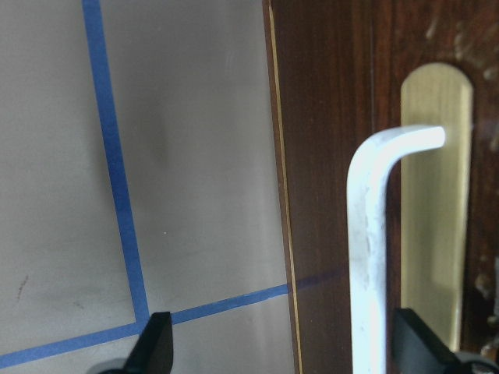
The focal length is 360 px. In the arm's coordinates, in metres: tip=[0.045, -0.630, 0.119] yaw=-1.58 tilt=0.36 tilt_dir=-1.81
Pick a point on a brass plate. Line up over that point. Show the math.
Brass plate: at (437, 233)
Where the gripper would land: (212, 236)
Offset right in the image: about 0.047 m
Offset up in the image: about 0.044 m
Image right, in the arm's axes = (cos(yaw), sin(yaw)) = (cos(-1.58), sin(-1.58)) = (-0.009, -1.000)
Image up, in the arm's axes = (-sin(yaw), cos(yaw)) = (1.000, -0.009)
Move = offset right * image right + offset up * image up = 0.047 * (-0.009, -1.000) + 0.044 * (1.000, -0.009) = (0.044, -0.047) m
Goal = tip + move = (0.045, -0.630) + (0.044, -0.047) = (0.089, -0.677) m
Length of the move = sqrt(0.044^2 + (-0.047)^2) = 0.064 m
Lined up before the move (within 0.02 m)? 0.064 >= 0.02, so no
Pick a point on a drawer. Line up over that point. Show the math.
Drawer: at (327, 118)
Where the gripper would land: (212, 236)
Offset right in the image: about 0.048 m
Offset up in the image: about 0.086 m
Image right, in the arm's axes = (cos(yaw), sin(yaw)) = (cos(-1.58), sin(-1.58)) = (-0.009, -1.000)
Image up, in the arm's axes = (-sin(yaw), cos(yaw)) = (1.000, -0.009)
Move = offset right * image right + offset up * image up = 0.048 * (-0.009, -1.000) + 0.086 * (1.000, -0.009) = (0.086, -0.049) m
Goal = tip + move = (0.045, -0.630) + (0.086, -0.049) = (0.131, -0.679) m
Length of the move = sqrt(0.086^2 + (-0.049)^2) = 0.099 m
Lined up before the move (within 0.02 m)? 0.099 >= 0.02, so no
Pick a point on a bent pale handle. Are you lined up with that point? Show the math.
Bent pale handle: at (366, 233)
Where the gripper would land: (212, 236)
Offset right in the image: about 0.018 m
Offset up in the image: about 0.047 m
Image right, in the arm's axes = (cos(yaw), sin(yaw)) = (cos(-1.58), sin(-1.58)) = (-0.009, -1.000)
Image up, in the arm's axes = (-sin(yaw), cos(yaw)) = (1.000, -0.009)
Move = offset right * image right + offset up * image up = 0.018 * (-0.009, -1.000) + 0.047 * (1.000, -0.009) = (0.047, -0.018) m
Goal = tip + move = (0.045, -0.630) + (0.047, -0.018) = (0.092, -0.648) m
Length of the move = sqrt(0.047^2 + (-0.018)^2) = 0.050 m
Lined up (within 0.02 m)? 0.050 >= 0.02, so no
